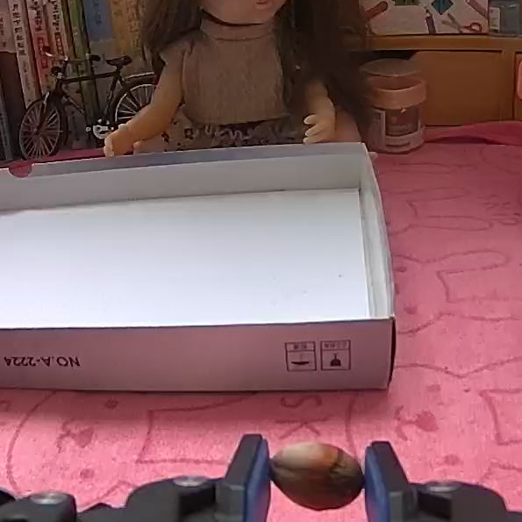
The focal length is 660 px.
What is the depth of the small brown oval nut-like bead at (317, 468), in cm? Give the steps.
Actual span: about 1.4 cm
Edges: (317, 441), (317, 511)
Span in pixels = 511 - 441 = 70 px
Distance = focal length * actual span / span in pixels = 660 * 1.4 / 70 = 13.2 cm
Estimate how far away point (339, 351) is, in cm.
26.4
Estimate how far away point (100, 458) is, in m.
0.244
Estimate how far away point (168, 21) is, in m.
0.458
